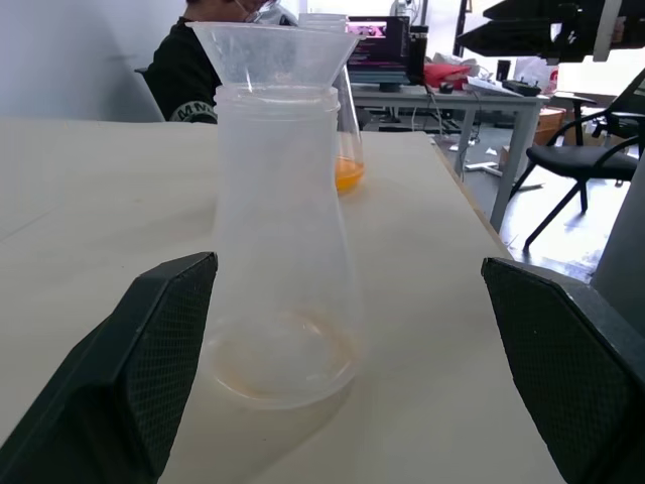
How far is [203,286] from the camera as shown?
90 mm

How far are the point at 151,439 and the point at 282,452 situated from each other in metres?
0.118

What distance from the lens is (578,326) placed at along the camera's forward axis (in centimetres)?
6.5

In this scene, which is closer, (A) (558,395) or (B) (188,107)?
(A) (558,395)

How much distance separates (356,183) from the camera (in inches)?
17.65

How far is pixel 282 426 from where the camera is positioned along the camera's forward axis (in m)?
0.177

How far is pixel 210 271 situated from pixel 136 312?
3.2cm

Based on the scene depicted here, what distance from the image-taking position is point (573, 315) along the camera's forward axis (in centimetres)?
6.7

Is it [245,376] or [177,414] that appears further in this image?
[245,376]

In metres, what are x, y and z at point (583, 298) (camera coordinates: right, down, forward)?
(0.046, 0.010, 0.069)

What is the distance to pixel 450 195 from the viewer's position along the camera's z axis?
17.01 inches

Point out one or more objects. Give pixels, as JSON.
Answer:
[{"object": "clear bottle", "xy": [277, 253]}, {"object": "black chair", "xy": [574, 162]}, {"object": "clear funnel", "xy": [273, 55]}]

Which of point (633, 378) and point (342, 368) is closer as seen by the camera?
point (633, 378)

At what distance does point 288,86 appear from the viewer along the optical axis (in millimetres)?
132

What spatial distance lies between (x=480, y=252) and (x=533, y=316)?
10.51 inches

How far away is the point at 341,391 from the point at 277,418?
0.033m

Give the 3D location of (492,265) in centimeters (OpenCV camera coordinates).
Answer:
(4.2, 0.5, 9.7)

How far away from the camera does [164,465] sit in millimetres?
69
